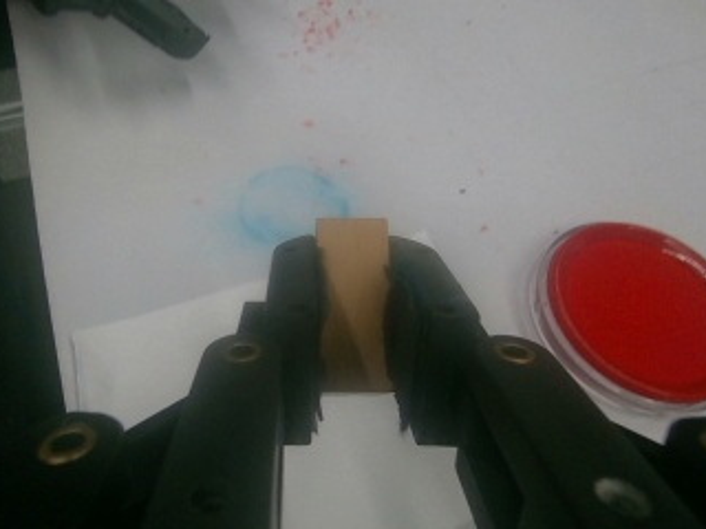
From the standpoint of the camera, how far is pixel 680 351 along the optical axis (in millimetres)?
185

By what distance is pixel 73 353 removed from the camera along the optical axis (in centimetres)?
16.7

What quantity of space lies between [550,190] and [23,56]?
0.282 meters

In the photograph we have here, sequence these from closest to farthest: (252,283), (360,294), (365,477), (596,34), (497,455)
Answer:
(497,455) → (360,294) → (365,477) → (252,283) → (596,34)

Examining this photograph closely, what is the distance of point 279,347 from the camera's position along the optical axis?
0.251 ft

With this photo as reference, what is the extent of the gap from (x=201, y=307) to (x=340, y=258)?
0.326 ft

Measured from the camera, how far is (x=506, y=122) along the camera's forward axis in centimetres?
25.8

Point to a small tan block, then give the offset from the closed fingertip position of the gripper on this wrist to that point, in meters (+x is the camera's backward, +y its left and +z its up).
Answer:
[354,309], offset (0.012, -0.001, -0.001)

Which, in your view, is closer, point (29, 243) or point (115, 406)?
point (115, 406)

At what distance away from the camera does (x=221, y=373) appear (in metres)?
0.068

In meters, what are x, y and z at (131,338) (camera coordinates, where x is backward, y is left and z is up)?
(-0.173, 0.083, -0.028)

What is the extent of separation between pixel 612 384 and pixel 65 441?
0.176 metres

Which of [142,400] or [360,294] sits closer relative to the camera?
[360,294]

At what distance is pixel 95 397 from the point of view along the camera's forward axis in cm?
16.1

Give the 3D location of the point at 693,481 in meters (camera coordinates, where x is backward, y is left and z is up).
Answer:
(-0.061, -0.041, -0.026)

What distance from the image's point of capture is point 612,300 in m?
0.193

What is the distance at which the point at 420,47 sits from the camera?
0.282 m

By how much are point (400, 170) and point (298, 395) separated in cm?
16.9
